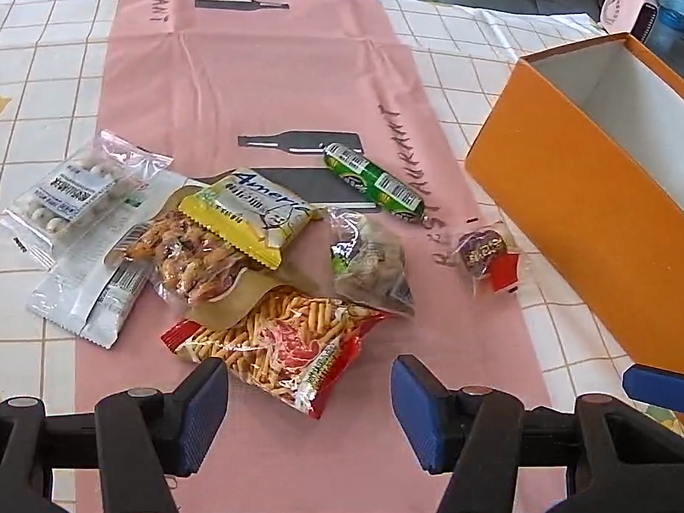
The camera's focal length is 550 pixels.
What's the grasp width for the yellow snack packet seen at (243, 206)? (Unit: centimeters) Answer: approximately 6.2 centimetres
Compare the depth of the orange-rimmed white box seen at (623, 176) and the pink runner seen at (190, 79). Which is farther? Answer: the pink runner
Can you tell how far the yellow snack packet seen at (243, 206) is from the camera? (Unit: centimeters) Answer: approximately 33.5 centimetres
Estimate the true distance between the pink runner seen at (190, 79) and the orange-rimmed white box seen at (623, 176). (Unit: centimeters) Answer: approximately 34.8 centimetres
